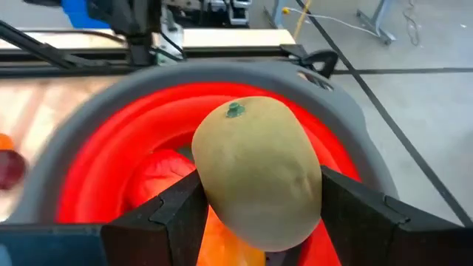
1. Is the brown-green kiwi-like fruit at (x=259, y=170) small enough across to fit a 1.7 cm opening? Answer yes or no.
no
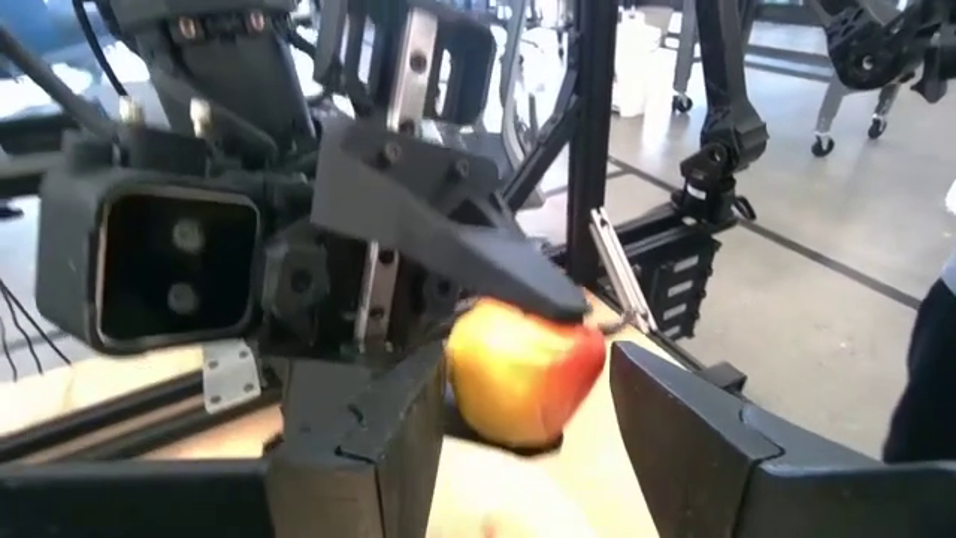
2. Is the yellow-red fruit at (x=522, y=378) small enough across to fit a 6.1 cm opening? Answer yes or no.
yes
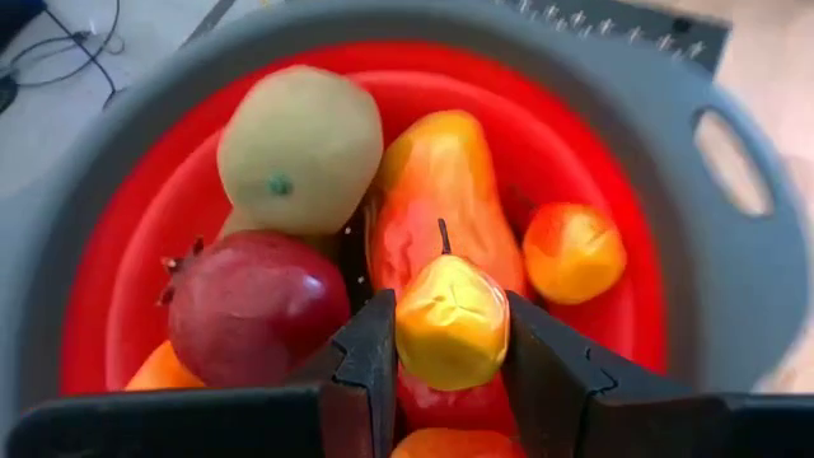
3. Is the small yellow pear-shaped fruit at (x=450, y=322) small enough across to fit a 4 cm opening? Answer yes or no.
yes
